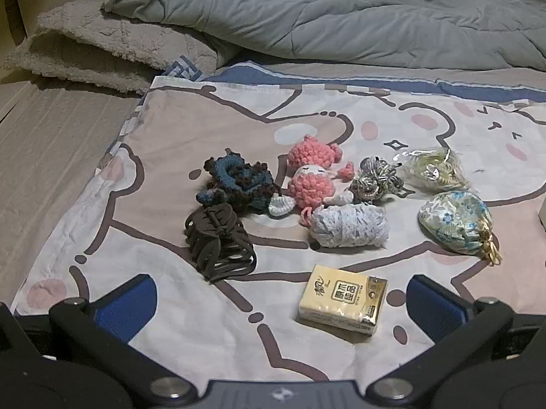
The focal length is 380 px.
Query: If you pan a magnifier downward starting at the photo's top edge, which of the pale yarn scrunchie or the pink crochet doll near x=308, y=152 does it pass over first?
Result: the pink crochet doll
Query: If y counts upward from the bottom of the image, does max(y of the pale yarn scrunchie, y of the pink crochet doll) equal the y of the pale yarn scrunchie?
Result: no
